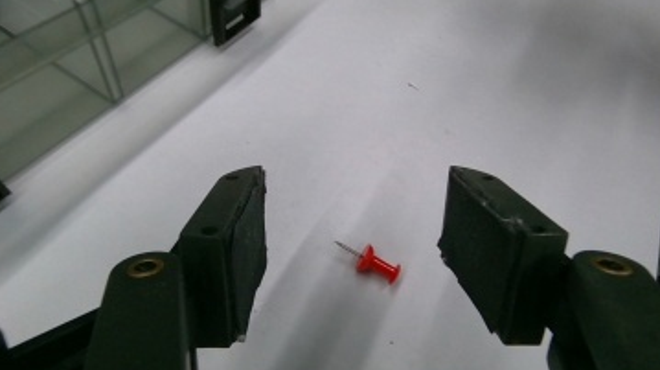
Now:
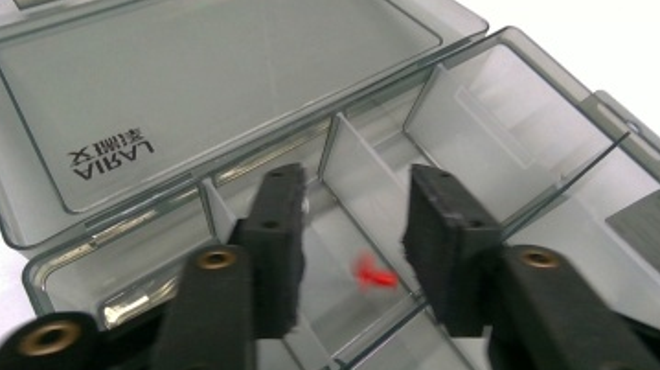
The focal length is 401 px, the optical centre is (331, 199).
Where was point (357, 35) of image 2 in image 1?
out of view
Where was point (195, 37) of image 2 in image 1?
out of view
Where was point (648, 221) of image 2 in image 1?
out of view
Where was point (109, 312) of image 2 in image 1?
out of view
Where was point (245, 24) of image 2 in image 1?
out of view
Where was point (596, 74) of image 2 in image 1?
out of view
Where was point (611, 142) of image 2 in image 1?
out of view
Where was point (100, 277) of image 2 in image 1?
out of view
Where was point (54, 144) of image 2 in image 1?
out of view
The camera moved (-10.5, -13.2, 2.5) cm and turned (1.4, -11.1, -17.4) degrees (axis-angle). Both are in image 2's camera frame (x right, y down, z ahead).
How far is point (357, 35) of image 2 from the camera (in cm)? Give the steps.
Same point in image 1: out of view, so can't triangulate
Depth ≈ 20.0 cm
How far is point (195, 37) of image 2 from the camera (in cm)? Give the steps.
Same point in image 1: out of view, so can't triangulate
Depth ≈ 18.5 cm
